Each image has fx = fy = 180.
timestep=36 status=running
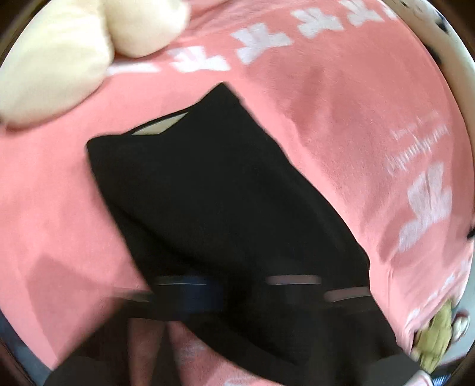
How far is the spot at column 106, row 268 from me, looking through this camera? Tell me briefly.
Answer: Roughly 88 mm.
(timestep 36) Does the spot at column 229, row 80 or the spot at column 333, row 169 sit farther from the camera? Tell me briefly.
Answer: My answer is the spot at column 333, row 169.
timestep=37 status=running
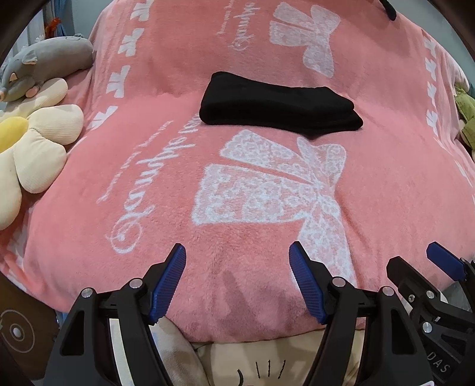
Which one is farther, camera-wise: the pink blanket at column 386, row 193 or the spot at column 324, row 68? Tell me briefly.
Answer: I'd go with the spot at column 324, row 68.
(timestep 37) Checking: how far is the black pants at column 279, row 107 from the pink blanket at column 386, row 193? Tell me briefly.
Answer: approx 232 mm
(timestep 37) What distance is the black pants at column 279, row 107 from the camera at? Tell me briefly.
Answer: I'd estimate 292 mm.
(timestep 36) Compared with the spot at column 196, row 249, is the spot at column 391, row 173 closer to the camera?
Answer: Nope
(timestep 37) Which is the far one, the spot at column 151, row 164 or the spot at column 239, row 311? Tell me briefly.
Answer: The spot at column 151, row 164, by depth.
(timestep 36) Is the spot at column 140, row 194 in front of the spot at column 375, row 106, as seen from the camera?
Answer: Yep
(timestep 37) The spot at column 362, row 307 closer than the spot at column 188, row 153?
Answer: Yep
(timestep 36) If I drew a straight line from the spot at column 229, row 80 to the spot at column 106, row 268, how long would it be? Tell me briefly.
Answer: Looks like 324 mm.
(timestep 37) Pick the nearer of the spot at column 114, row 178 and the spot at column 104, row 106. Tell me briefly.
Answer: The spot at column 114, row 178, I think.
